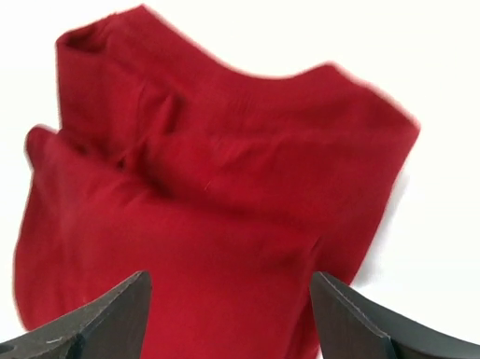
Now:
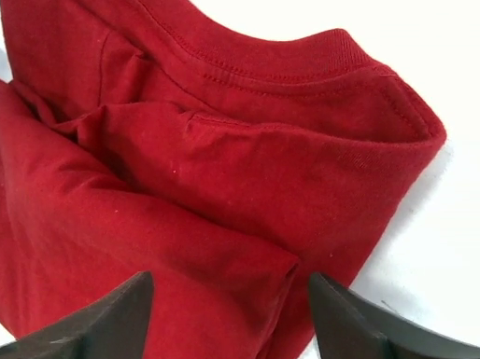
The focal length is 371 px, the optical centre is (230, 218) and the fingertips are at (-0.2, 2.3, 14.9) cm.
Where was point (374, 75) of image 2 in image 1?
[361, 93]
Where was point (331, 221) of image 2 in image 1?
[343, 202]
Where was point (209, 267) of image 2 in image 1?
[246, 259]
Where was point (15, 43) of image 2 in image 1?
[66, 99]
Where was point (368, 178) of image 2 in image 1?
[367, 163]
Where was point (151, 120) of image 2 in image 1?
[186, 145]
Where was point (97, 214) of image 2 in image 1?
[146, 224]
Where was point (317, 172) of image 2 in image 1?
[326, 165]
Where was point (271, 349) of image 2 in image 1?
[305, 324]
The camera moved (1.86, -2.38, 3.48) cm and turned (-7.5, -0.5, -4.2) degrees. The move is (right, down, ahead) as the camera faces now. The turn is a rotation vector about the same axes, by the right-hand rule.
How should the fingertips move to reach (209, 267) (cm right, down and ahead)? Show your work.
Same point in image 1: (246, 259)
Lens distortion: small
Without the rotation = (246, 259) rotated by (7.5, 0.5, 4.2) degrees = (248, 211)
Parallax in y = 211 - 267 = -56 px
Pixels from centre = 211 - 218 = -7 px
Depth = (focal length * move down - pixels from centre * move ahead) / parallax = (371 * (-2.38) - (-7) * 3.48) / (-56) = (-882.98 - (-24.36)) / (-56) = -858.62 / (-56) = 15.3 cm
Right of the camera = (x - centre x) * depth / focal length = (209 - 230) * 15.3 / 371 = -0.9 cm
Down from the camera = (y - centre y) * depth / focal length = (267 - 218) * 15.3 / 371 = 2.0 cm
From the fingertips = (right, down, depth) - fingertips = (-0.9, 2.0, 15.3) - (-0.2, 2.3, 14.9) = (-0.7, -0.3, 0.4) cm
If I closed now, would that point be between the fingertips? maybe
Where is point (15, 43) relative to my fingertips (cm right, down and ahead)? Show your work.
Same point in image 1: (66, 99)
Lens distortion: small
Without the rotation = (66, 99) rotated by (7.5, 0.5, 4.2) degrees = (72, 31)
Parallax in x = 72 - 15 = 57 px
Pixels from centre = 72 - 230 = -158 px
Depth = (focal length * move right - pixels from centre * move ahead) / parallax = (371 * 1.86 - (-158) * 3.48) / 57 = (690.06 - (-549.84)) / 57 = 1239.9 / 57 = 21.8 cm
Right of the camera = (x - centre x) * depth / focal length = (15 - 230) * 21.8 / 371 = -12.6 cm
Down from the camera = (y - centre y) * depth / focal length = (43 - 218) * 21.8 / 371 = -10.3 cm
From the fingertips = (right, down, depth) - fingertips = (-12.6, -10.3, 21.8) - (-0.2, 2.3, 14.9) = (-12.4, -12.6, 6.9) cm
If I closed now, would that point be between the fingertips? no
